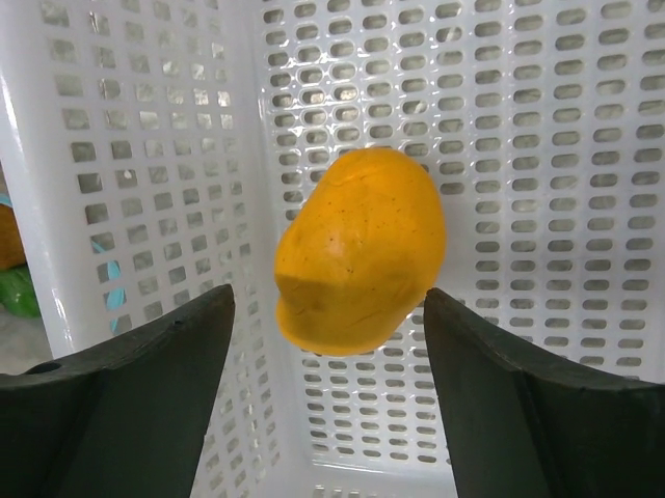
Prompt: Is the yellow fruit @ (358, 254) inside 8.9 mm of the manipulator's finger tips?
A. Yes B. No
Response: B

